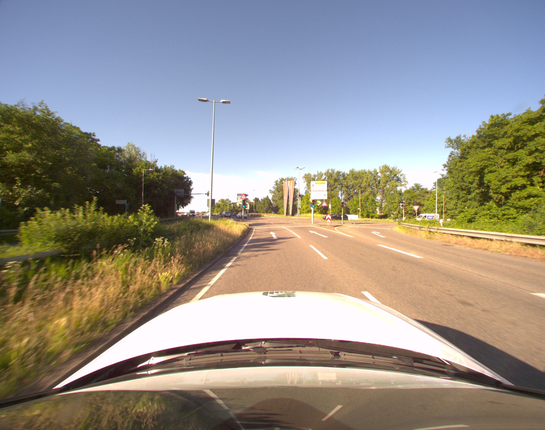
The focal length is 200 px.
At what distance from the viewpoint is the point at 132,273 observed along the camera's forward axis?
4.21 meters

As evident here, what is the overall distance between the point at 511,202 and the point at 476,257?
15734 millimetres

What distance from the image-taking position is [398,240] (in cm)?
1172

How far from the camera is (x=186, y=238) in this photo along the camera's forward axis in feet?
25.2

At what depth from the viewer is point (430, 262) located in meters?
6.28

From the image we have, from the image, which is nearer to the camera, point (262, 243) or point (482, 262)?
point (482, 262)

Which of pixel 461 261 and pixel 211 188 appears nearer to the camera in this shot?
pixel 461 261

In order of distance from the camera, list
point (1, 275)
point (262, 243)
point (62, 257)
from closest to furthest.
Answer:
point (1, 275)
point (62, 257)
point (262, 243)

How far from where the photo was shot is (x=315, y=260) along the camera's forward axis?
21.8ft

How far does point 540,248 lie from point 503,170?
12829 mm

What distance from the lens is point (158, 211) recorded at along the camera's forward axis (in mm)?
46001

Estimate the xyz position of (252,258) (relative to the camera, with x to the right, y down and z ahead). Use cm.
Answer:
(-83, 155, 721)

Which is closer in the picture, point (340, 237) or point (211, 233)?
point (211, 233)

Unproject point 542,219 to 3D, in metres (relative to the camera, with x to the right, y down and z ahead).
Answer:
(14.54, 0.30, 11.14)

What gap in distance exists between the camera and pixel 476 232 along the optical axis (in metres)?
9.79

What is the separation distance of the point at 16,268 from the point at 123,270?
4.53 feet

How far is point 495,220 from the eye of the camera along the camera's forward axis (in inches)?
671

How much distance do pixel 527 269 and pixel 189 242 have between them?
10.5 m

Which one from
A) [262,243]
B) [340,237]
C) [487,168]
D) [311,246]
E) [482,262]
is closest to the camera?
[482,262]

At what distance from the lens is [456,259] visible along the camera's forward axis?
6.87 m

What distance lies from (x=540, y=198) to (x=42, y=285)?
87.4 feet

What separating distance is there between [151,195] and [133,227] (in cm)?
3444

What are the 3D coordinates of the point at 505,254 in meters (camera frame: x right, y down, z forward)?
(8.85, 1.58, 7.87)
